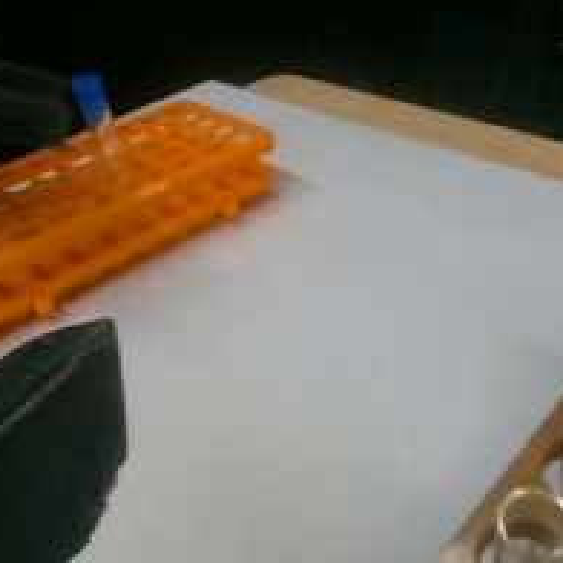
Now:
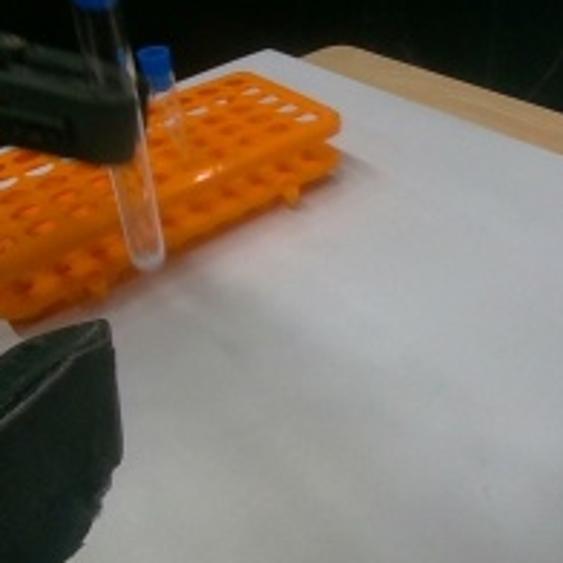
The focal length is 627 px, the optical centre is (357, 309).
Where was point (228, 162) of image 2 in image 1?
[166, 181]
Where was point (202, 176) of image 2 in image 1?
[142, 196]
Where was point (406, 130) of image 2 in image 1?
[341, 147]
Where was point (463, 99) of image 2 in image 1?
[398, 116]
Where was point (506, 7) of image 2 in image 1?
[448, 34]
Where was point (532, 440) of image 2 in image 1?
[457, 415]
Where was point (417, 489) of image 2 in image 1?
[350, 467]
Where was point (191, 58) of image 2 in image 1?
[142, 97]
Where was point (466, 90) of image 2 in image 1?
[401, 108]
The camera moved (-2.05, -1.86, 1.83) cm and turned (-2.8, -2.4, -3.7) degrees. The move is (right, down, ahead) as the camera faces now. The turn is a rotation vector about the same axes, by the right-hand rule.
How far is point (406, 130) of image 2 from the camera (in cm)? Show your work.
Same point in image 1: (341, 147)
Lens distortion: small
Corrected for the turn = (341, 147) rotated by (2.8, 2.4, 3.7) degrees = (379, 114)
Parallax in x = 379 - 406 = -27 px
Pixels from centre = 379 - 357 = 22 px
Depth = (focal length * move right - pixels from centre * move ahead) / parallax = (627 * (-2.05) - 22 * 1.83) / (-27) = (-1285.35 - 40.26) / (-27) = -1325.61 / (-27) = 49.1 cm
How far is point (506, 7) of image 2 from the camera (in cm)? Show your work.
Same point in image 1: (448, 34)
Lens distortion: small
Corrected for the turn = (448, 34) rotated by (2.8, 2.4, 3.7) degrees = (497, 2)
Parallax in x = 497 - 506 = -9 px, too small to triangulate
Depth ≈ 149.8 cm
